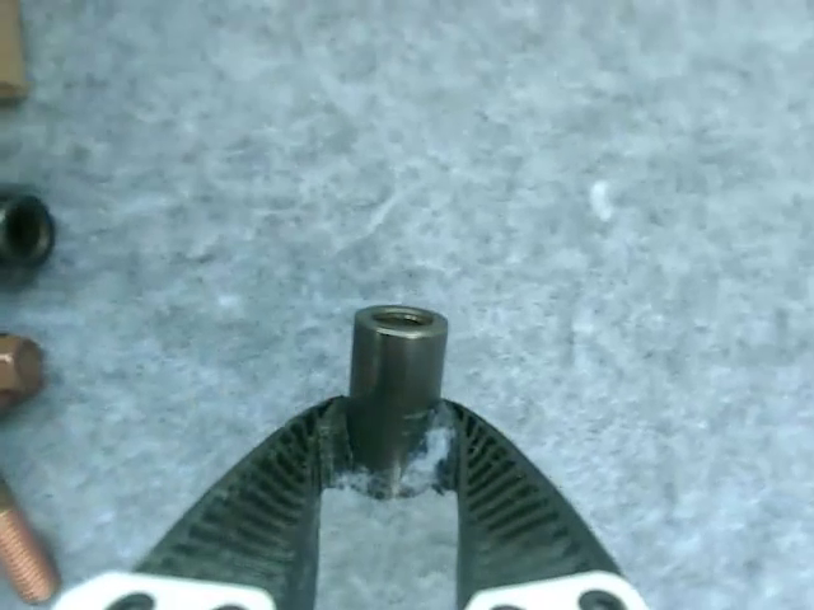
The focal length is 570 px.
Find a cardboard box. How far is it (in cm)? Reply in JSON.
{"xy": [13, 69], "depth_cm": 13.6}
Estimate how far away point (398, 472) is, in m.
0.11
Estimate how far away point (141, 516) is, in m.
0.15
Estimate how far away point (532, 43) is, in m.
0.14
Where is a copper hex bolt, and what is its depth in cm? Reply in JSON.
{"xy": [20, 355], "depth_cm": 13.8}
